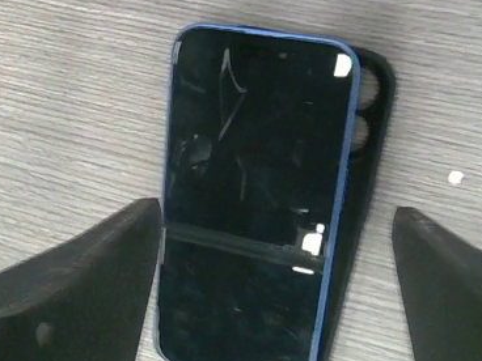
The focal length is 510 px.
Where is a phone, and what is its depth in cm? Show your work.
Pixel: (262, 114)
Edges: (163, 199), (339, 216)
Size in pixels = sqrt((339 - 163)^2 + (216 - 199)^2) = 177 px
Physical size ≈ 7.0 cm
Depth = focal length * physical size / size in pixels = 510 * 7.0 / 177 = 20.2 cm
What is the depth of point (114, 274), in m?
0.11
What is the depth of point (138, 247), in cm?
13.1
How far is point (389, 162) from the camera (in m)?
0.20
